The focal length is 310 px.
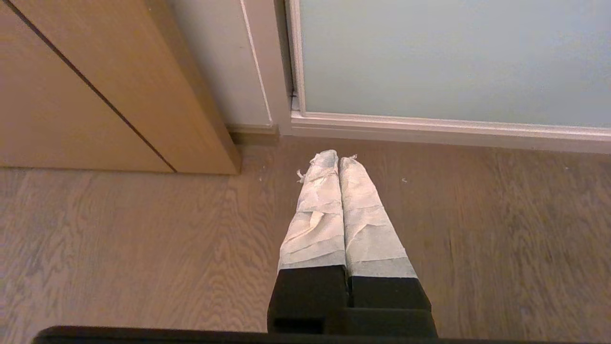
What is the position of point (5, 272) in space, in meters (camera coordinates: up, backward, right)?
(-0.220, -0.707, -0.694)

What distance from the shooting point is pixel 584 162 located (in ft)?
2.550

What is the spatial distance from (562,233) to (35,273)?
1.218 m

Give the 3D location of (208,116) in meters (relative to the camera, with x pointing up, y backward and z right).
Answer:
(0.104, -0.536, -0.170)

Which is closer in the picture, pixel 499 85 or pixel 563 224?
pixel 499 85

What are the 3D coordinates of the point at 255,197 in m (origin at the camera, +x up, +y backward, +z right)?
(-0.050, -0.761, -0.124)

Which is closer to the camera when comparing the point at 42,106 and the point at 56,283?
the point at 42,106

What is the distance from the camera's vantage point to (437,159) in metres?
0.791

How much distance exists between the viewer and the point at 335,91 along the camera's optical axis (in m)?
0.683

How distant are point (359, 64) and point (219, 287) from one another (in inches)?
21.82

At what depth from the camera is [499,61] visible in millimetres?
562

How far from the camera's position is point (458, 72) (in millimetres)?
597

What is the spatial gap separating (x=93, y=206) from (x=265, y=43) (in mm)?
595

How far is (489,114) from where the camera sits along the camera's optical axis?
0.718m

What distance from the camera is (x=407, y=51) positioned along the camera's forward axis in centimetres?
56.1

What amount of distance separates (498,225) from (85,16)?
84.8cm

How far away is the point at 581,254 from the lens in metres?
0.686

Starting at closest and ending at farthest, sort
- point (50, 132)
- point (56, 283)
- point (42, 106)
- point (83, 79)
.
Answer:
1. point (83, 79)
2. point (42, 106)
3. point (50, 132)
4. point (56, 283)

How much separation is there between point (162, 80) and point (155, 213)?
41.1cm

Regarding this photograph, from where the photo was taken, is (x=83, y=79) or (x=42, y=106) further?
(x=42, y=106)

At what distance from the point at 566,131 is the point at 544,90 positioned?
0.618 ft

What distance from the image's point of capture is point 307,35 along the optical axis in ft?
1.788

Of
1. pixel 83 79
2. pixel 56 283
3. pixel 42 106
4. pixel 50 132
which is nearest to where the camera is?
pixel 83 79
